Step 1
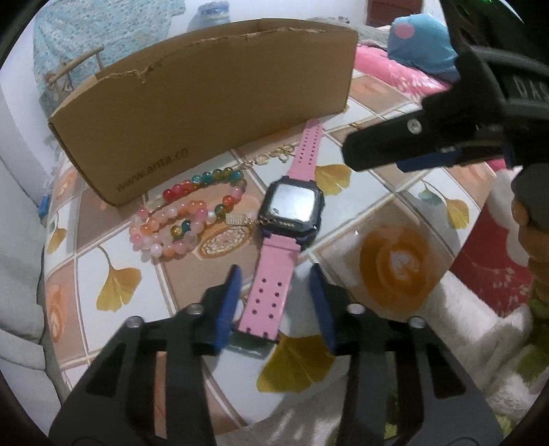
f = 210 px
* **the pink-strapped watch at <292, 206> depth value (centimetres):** 14.2
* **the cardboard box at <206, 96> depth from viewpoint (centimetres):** 14.2
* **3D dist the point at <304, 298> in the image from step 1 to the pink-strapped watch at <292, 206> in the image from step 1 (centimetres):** 6.1
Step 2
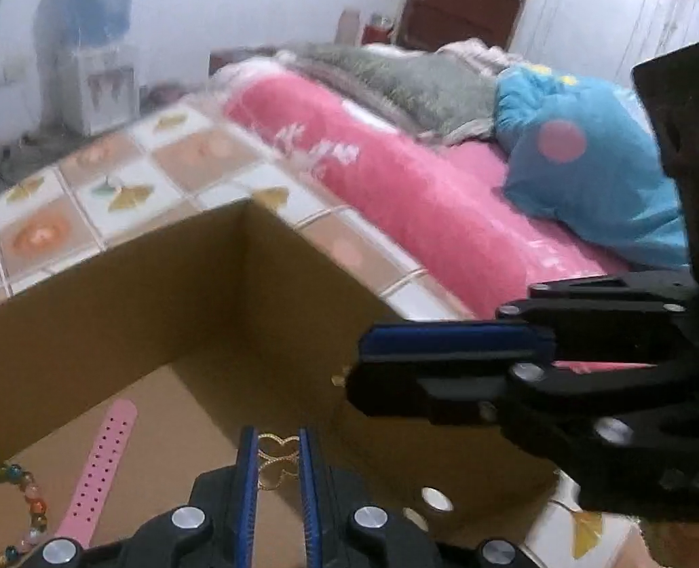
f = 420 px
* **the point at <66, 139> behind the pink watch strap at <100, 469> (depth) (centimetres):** 109.1
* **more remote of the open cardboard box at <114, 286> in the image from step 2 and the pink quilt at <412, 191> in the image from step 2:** pink quilt
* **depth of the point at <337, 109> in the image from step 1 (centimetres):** 24.4
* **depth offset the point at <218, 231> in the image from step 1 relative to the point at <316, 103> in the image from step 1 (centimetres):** -6.8
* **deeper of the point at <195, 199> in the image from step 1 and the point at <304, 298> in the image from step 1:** point at <195, 199> in the image from step 1
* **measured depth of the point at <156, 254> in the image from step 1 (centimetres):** 13.1
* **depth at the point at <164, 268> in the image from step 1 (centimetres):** 13.2
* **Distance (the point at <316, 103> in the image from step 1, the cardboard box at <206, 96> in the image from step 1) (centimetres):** 13.3
